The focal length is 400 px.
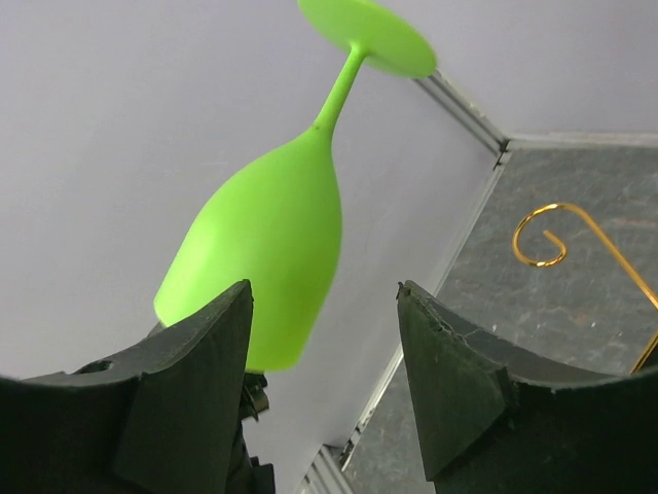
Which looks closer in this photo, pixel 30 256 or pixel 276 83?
pixel 30 256

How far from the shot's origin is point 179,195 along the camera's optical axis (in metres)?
0.610

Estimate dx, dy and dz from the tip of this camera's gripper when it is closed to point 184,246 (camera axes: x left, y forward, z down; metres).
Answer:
(0.068, 0.044, -0.018)

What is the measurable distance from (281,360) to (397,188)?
629 mm

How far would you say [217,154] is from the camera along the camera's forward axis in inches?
24.51

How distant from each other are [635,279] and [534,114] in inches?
12.82

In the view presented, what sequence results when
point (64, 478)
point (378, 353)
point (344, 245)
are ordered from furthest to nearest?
point (378, 353), point (344, 245), point (64, 478)

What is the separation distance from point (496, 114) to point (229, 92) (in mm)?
492

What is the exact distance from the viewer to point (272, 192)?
0.592 ft

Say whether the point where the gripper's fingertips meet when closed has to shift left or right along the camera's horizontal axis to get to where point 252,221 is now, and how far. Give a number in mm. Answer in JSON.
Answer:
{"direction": "left", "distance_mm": 32}

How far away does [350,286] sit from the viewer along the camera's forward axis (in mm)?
777

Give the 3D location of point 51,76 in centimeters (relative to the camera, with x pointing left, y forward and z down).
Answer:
(35.7, 51.3, -22.1)

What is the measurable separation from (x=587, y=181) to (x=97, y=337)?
31.04 inches

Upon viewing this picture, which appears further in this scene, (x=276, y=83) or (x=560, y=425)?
(x=276, y=83)

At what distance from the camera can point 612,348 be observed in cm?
49.0

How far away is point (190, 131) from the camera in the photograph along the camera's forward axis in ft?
1.964

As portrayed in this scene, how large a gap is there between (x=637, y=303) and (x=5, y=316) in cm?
82.9

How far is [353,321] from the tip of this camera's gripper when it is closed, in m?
0.663

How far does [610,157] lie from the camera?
0.603 metres

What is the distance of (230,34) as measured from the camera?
0.593 m

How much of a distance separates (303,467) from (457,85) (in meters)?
0.811

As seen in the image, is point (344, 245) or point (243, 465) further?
point (344, 245)

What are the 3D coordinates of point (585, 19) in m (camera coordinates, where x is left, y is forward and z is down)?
(-0.286, 0.443, -0.255)

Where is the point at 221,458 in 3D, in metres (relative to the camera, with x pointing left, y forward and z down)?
(0.029, 0.106, 0.056)

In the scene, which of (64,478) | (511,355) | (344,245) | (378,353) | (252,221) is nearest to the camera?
(64,478)

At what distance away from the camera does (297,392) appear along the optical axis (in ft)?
2.554

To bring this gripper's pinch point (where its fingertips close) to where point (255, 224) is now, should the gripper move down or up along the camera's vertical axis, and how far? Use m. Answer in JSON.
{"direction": "up", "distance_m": 0.027}
